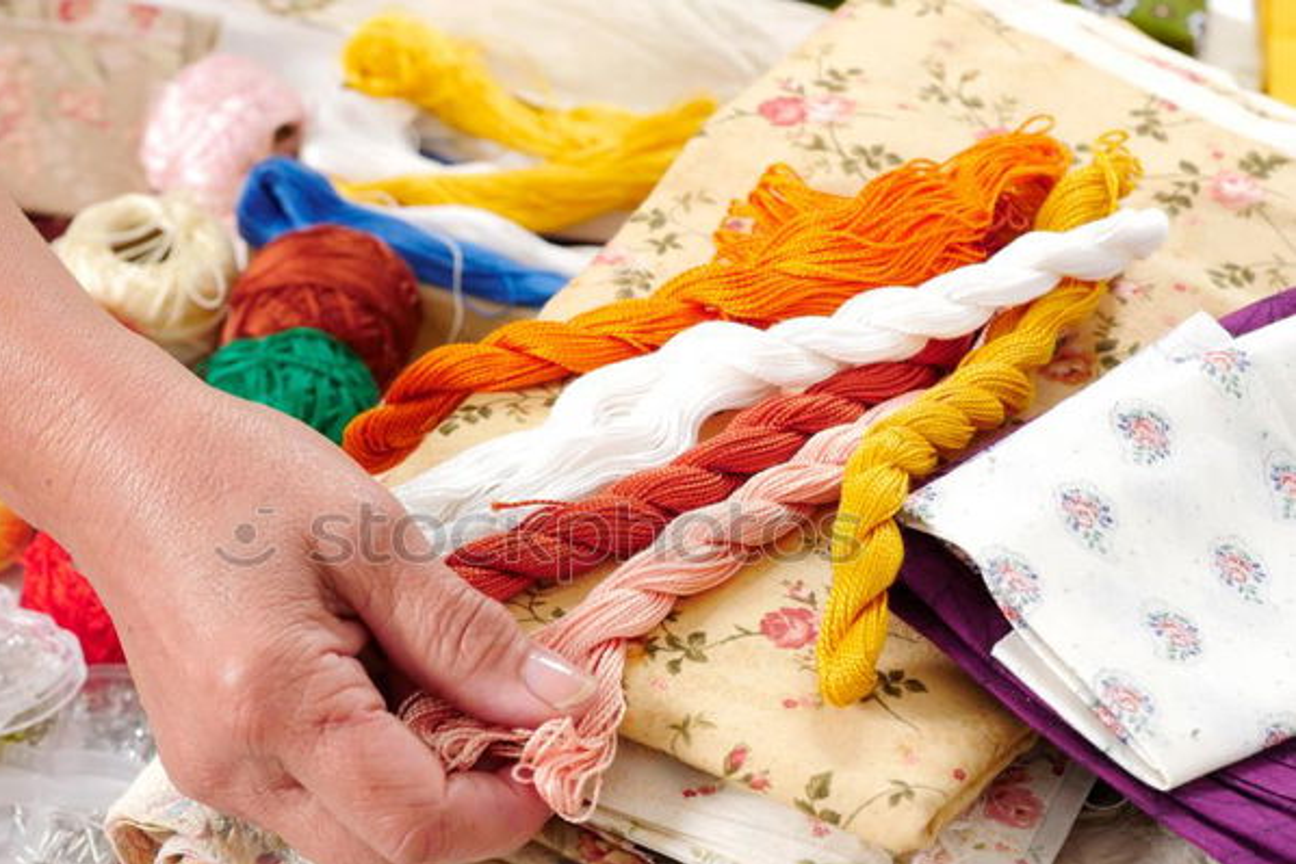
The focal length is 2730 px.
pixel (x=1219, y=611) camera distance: 22 inches
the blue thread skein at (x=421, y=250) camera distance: 31 inches
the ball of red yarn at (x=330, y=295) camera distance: 30 inches
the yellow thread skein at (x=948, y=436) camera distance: 22 inches
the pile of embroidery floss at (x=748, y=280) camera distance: 24 inches
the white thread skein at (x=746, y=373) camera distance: 23 inches
